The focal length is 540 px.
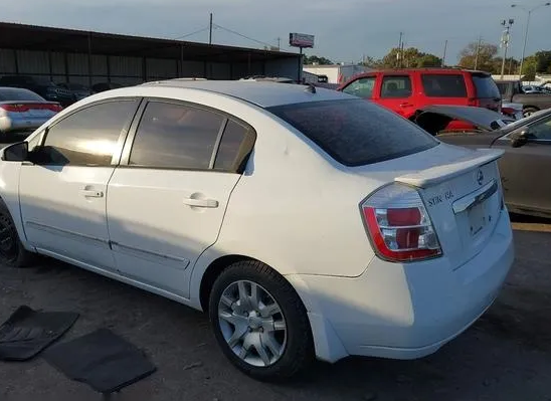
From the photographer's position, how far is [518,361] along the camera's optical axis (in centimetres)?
327

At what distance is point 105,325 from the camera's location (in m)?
3.71

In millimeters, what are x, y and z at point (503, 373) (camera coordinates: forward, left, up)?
(3137, -1318, -1002)

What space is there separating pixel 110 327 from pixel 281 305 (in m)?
1.48

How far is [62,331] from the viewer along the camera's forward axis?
11.8 ft

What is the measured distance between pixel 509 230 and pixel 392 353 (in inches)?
51.6

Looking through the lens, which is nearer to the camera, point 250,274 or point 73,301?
point 250,274

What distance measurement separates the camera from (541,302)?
4.12 metres

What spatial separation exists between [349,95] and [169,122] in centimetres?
133

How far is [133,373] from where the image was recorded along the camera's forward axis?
3.09 metres

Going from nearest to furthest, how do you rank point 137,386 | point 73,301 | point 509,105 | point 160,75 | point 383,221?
1. point 383,221
2. point 137,386
3. point 73,301
4. point 509,105
5. point 160,75

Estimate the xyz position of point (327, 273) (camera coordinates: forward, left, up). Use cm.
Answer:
(264, -25, -36)

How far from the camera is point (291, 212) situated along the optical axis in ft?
9.00

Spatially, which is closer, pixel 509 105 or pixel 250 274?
pixel 250 274

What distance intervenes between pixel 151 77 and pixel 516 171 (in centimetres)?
3709

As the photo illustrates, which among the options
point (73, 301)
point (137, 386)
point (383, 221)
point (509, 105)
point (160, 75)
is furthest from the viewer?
point (160, 75)

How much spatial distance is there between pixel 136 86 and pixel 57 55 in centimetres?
3511

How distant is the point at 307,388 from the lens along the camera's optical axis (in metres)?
2.98

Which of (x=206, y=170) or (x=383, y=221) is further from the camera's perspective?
(x=206, y=170)

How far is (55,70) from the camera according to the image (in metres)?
35.1

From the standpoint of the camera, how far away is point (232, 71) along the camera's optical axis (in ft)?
147

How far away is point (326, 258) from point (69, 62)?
3706 cm

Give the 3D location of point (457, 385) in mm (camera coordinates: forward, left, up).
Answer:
(3021, -1018, -1033)
